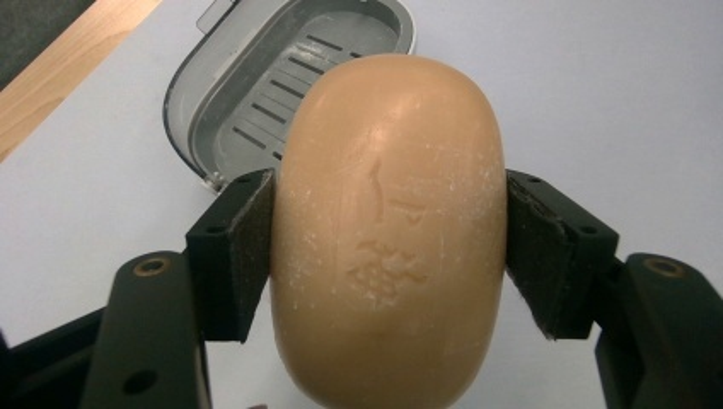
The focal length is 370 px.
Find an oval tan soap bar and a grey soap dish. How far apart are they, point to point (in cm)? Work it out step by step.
Oval tan soap bar: pixel (389, 208), depth ≈ 8.1 cm
Grey soap dish: pixel (275, 41), depth ≈ 20.1 cm
Gap across the image ≈ 10.4 cm
Depth gap = 20.1 − 8.1 = 12.0 cm
Total distance = √(gap across the image² + depth gap²) = √(10.4² + 12.0²) = 15.9 cm
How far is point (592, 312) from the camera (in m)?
0.077
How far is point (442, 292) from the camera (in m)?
0.080
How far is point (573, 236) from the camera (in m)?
0.073
